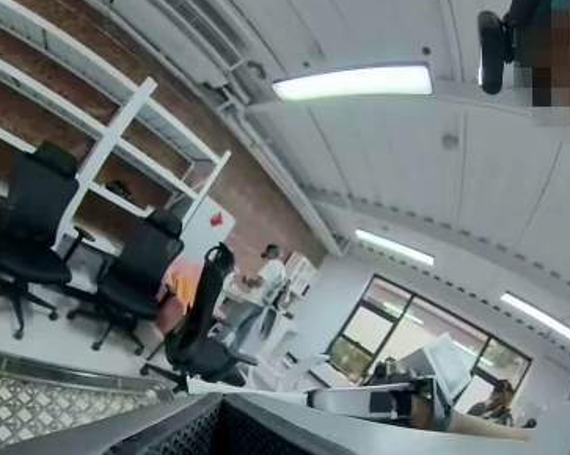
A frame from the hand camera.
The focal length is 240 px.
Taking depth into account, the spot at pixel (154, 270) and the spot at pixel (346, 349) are 4.270 m apart.
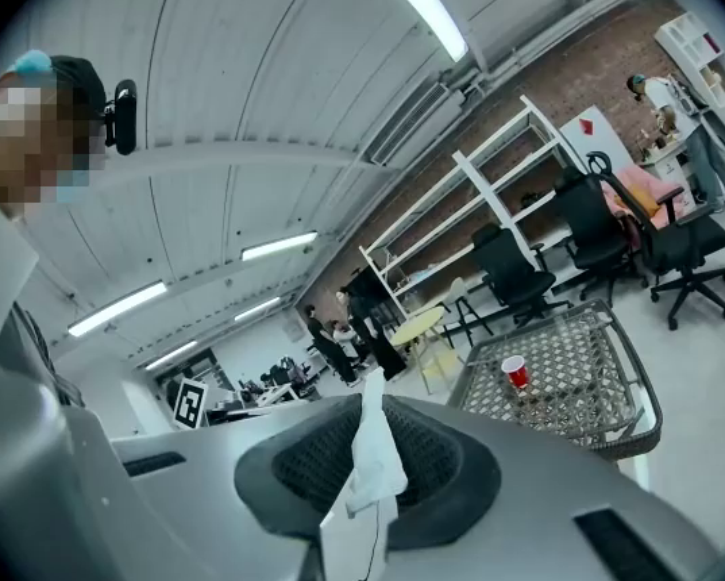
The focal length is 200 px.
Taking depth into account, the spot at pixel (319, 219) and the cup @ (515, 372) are 3.631 m apart.
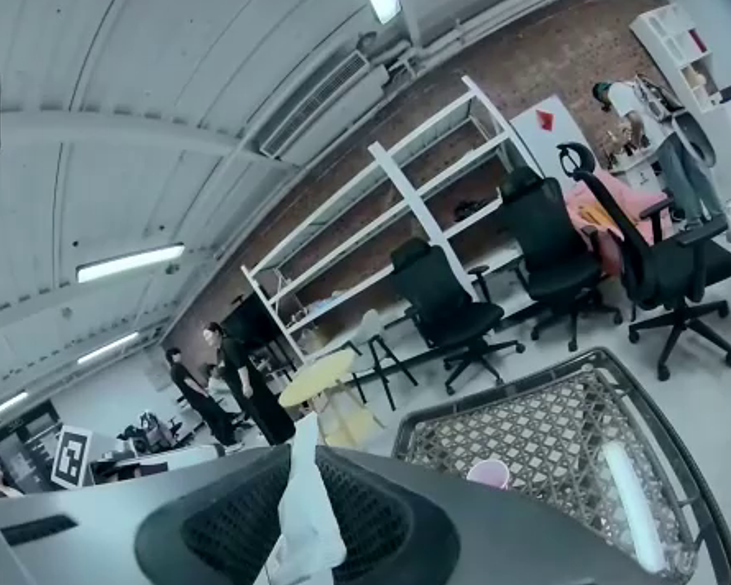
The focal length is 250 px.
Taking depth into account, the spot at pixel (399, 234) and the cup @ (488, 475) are 2.635 m apart.
